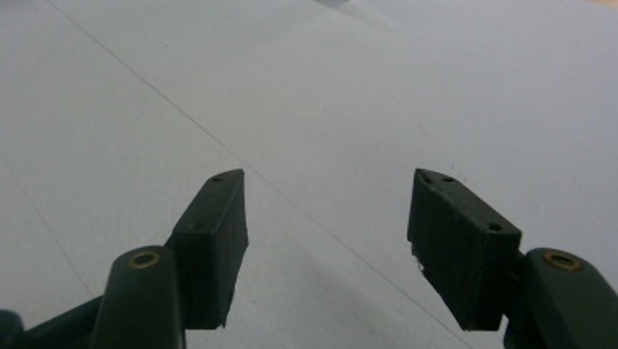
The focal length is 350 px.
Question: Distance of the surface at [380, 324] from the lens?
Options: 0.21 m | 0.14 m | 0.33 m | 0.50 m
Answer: 0.14 m

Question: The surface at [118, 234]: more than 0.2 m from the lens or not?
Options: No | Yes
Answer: No

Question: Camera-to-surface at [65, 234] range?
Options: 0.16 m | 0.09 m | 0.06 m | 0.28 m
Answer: 0.16 m

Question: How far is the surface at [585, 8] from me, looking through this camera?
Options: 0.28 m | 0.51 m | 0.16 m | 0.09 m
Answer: 0.28 m

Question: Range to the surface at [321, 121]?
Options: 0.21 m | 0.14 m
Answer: 0.21 m

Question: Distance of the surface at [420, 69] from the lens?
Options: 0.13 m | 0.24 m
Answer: 0.24 m

